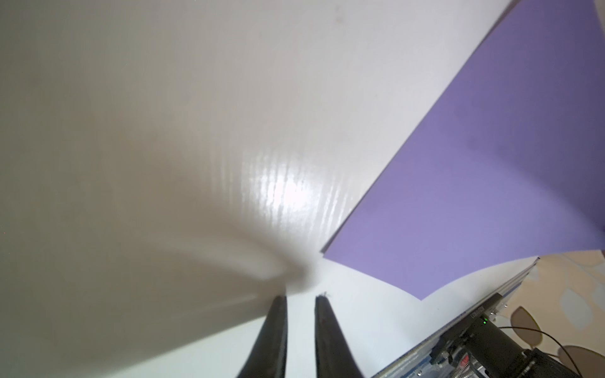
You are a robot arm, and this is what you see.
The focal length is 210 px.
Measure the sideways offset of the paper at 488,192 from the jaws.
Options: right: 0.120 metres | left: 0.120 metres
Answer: right: 0.120 metres
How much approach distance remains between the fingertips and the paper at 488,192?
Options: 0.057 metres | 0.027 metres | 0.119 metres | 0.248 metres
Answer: 0.057 metres
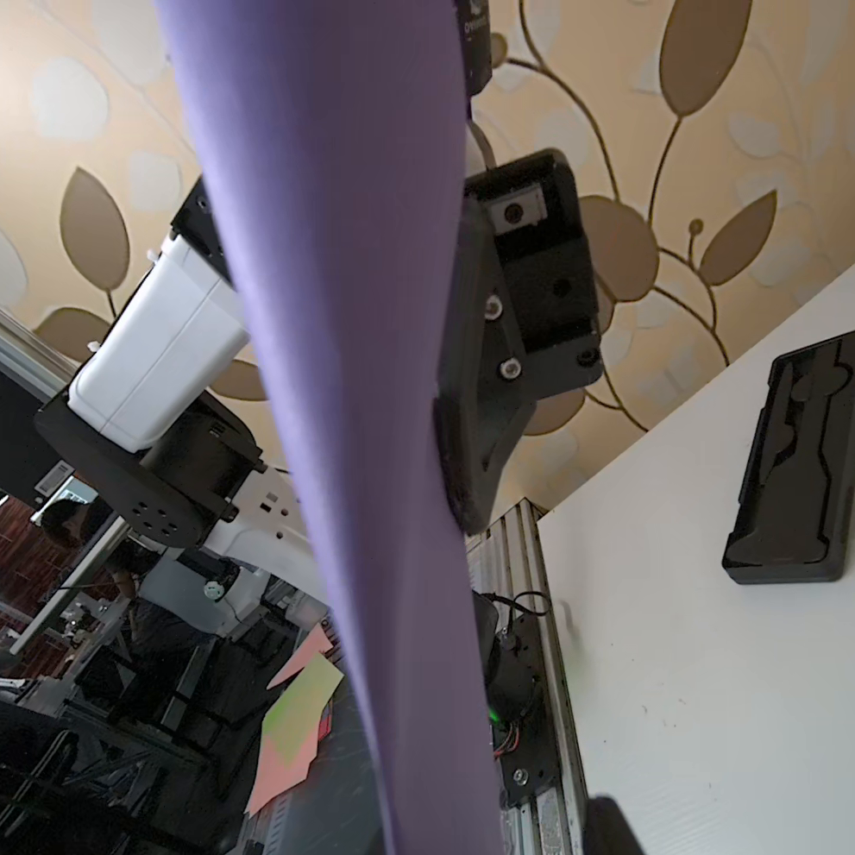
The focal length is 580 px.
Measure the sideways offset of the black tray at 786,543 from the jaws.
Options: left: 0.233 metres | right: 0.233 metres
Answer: right: 0.233 metres
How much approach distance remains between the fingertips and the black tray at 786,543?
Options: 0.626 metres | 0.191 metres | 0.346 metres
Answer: 0.346 metres
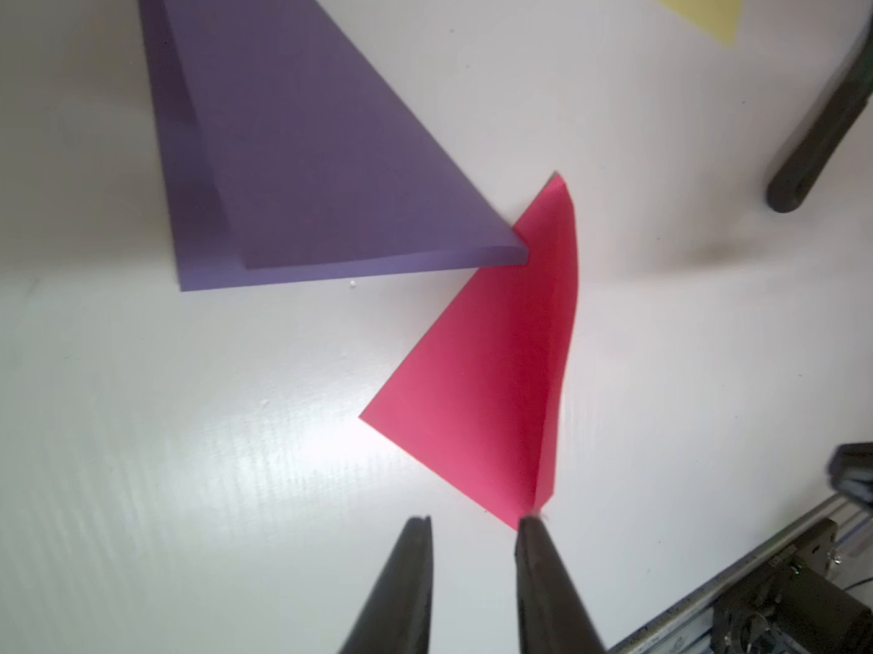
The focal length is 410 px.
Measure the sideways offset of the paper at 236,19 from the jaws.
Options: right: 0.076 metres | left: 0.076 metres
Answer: left: 0.076 metres
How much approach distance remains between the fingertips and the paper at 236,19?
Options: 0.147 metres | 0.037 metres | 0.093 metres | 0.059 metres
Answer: 0.093 metres
